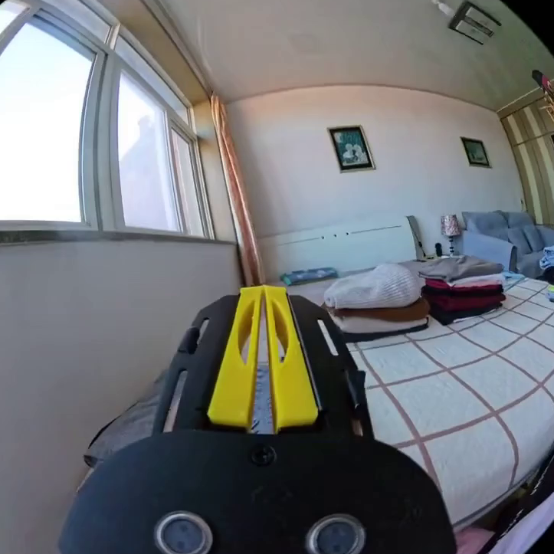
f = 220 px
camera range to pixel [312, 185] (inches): 95.2
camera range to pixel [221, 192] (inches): 80.0
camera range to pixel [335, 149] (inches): 92.4
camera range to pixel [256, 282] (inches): 87.4
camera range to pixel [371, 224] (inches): 95.3
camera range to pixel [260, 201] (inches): 96.8
